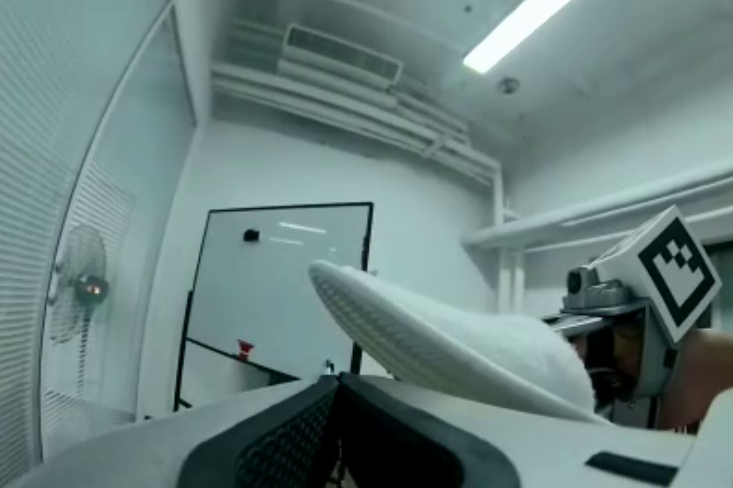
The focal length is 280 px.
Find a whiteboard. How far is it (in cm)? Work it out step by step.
Pixel: (255, 295)
Opposite edges: (266, 365), (288, 209)
Size in pixels = sqrt((288 - 266)^2 + (365 - 209)^2) = 158 px
Physical size ≈ 84.1 cm
Distance = focal length * physical size / size in pixels = 280 * 84.1 / 158 = 149.0 cm
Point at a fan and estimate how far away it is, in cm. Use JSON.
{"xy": [78, 288], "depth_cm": 81.8}
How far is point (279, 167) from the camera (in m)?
2.317
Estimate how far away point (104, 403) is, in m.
1.053
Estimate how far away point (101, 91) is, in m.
0.718
